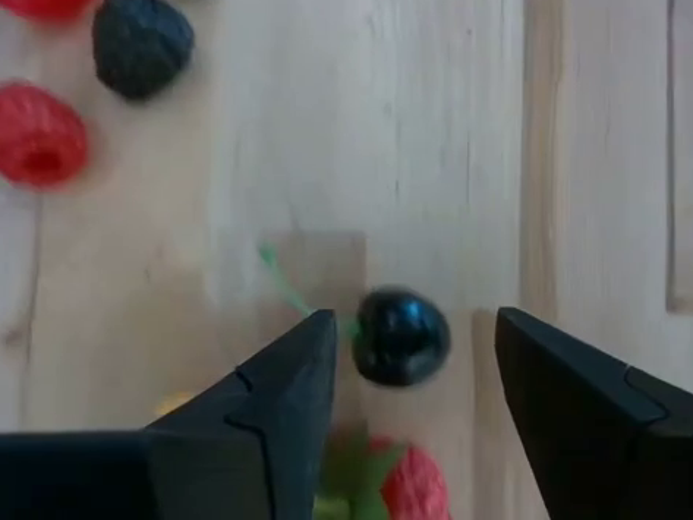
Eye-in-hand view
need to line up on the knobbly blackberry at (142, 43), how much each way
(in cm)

left by 6.8 / up by 6.3

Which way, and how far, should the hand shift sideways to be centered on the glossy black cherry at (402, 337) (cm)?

left by 0.6

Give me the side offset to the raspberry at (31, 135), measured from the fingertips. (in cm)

left by 9.3

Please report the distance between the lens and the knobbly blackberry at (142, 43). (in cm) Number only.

11.4

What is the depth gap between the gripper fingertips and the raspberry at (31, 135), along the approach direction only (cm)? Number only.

1.8

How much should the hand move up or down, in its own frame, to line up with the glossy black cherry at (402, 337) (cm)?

down by 0.3

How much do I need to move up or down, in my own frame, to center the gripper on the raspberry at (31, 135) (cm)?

up by 4.3

